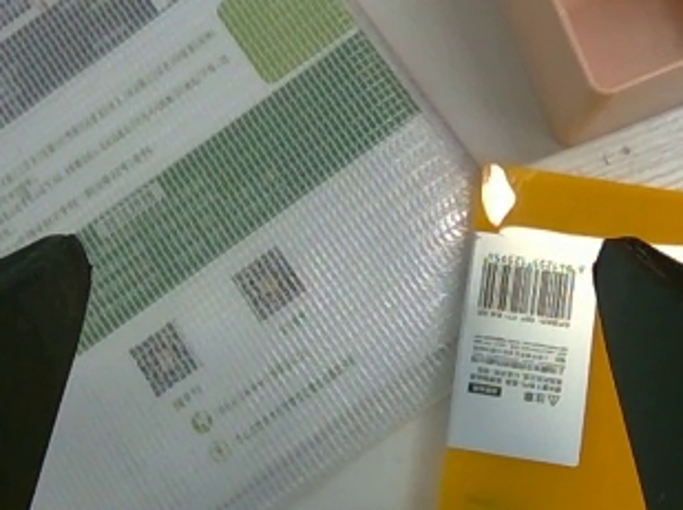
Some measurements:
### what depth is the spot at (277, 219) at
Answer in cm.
The spot at (277, 219) appears at a camera distance of 30.8 centimetres.

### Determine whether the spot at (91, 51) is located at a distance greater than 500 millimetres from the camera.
Nope.

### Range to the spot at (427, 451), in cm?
In camera coordinates, the spot at (427, 451) has a depth of 29.9 centimetres.

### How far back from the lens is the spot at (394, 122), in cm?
From the viewpoint of this photo, the spot at (394, 122) is 30.4 centimetres away.

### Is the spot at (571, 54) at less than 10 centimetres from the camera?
Nope.

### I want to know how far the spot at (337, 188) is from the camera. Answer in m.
The spot at (337, 188) sits 0.306 metres from the camera.

